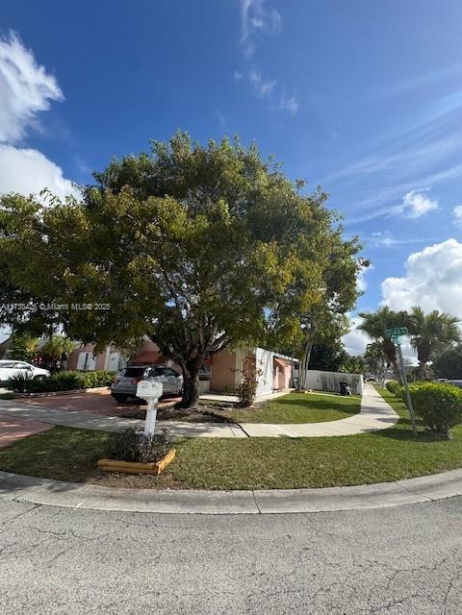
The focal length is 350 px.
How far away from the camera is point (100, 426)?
9547 mm

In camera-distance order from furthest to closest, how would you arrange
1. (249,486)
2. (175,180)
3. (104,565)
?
(175,180), (249,486), (104,565)

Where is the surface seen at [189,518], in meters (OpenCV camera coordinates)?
(-0.50, 2.54, 4.27)

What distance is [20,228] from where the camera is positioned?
25.9ft

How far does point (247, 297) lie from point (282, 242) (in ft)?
8.11

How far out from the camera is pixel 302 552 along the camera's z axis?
3.57 metres

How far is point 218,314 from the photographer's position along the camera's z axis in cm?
918

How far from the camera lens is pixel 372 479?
6.00 m

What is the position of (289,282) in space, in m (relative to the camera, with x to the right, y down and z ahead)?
(1.54, -0.65, 9.38)

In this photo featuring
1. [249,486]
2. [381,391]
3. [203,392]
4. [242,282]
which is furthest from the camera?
[381,391]

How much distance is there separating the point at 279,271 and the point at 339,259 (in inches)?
471

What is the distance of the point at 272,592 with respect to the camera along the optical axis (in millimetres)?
2865

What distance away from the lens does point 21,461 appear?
6.05m

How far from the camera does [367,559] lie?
3.47 meters

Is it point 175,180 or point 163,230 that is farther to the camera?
point 175,180

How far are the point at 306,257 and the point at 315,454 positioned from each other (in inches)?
225

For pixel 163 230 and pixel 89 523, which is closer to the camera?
pixel 89 523

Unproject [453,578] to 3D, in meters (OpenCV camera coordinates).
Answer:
(2.00, 2.43, 3.19)

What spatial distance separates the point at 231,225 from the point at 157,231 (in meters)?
2.25

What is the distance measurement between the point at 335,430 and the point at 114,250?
807 cm

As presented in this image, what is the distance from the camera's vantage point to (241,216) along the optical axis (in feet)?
34.9

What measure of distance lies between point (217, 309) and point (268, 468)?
4.03 m

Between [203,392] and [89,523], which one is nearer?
[89,523]
